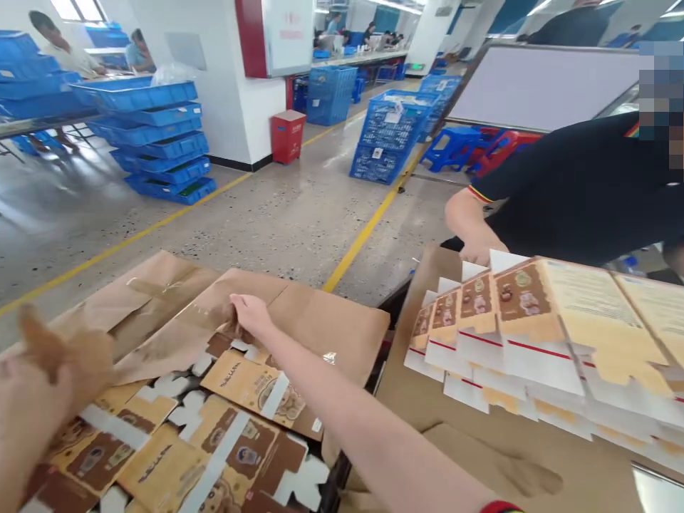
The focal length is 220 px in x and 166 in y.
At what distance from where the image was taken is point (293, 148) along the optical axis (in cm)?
219.5

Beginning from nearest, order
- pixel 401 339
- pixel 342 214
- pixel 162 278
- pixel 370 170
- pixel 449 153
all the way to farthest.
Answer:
pixel 401 339 → pixel 162 278 → pixel 342 214 → pixel 370 170 → pixel 449 153

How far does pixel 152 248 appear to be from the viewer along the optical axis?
52.19 inches

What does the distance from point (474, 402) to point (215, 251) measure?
1.476m

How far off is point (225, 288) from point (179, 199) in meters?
1.687

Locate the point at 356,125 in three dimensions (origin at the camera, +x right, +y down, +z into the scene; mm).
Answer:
(211, -2986, 3999)

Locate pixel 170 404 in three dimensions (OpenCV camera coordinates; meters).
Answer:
(-0.269, 0.310, 0.296)

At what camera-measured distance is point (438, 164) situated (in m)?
2.814

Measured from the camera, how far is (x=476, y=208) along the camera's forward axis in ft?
2.325

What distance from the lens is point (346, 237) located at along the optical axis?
171.6 cm

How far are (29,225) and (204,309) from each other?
2.395 meters

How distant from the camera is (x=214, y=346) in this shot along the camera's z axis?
355mm

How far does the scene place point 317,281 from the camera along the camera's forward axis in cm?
138.2

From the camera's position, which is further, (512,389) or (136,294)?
(136,294)

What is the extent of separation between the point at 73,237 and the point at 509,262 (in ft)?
7.779

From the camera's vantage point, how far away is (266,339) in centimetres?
30.4

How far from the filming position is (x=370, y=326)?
0.467 m

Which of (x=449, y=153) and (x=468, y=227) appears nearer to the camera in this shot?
(x=468, y=227)

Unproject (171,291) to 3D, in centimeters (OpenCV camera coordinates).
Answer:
(-48.2, 13.5, 54.2)

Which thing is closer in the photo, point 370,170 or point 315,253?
point 315,253

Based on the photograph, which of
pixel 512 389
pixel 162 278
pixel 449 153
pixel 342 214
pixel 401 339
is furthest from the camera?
pixel 449 153

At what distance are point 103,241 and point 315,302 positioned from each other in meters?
1.838

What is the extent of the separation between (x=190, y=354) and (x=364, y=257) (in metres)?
1.349
